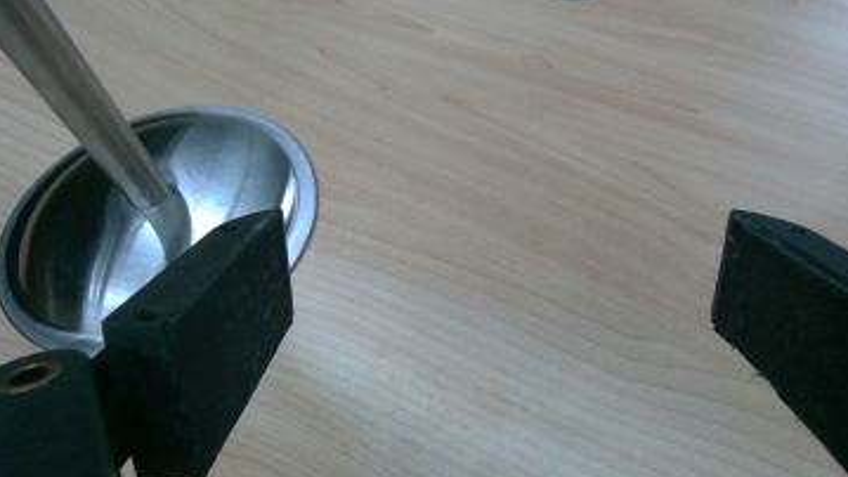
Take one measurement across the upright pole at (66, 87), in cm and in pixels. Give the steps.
Physical size: about 1.9 cm
Edges: (45, 103), (91, 71)
Apparent size = sqrt((91 - 45)^2 + (103 - 71)^2) = 56 px
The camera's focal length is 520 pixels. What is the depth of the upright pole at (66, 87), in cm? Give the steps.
Distance = focal length * physical size / apparent size = 520 * 1.9 / 56 = 17.6 cm
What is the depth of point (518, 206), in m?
0.26
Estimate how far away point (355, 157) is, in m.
0.28
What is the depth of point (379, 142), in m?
0.28
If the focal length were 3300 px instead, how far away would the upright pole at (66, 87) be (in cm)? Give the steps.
Distance = focal length * physical size / apparent size = 3300 * 1.9 / 56 = 112.0 cm
